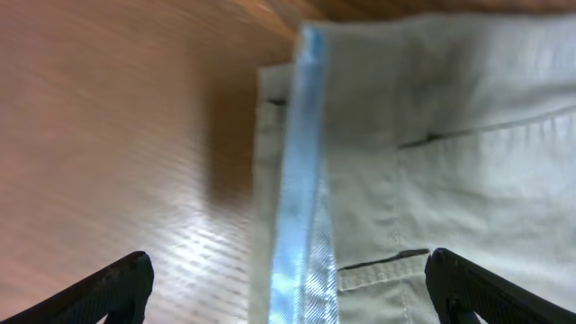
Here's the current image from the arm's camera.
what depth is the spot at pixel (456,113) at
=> Approx. 16.8 centimeters.
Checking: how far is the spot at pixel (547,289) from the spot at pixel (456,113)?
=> Approx. 13.1 centimeters.
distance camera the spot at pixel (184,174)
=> Approx. 15.8 centimeters.
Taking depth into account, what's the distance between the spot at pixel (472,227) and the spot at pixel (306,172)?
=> Approx. 10.9 centimeters.
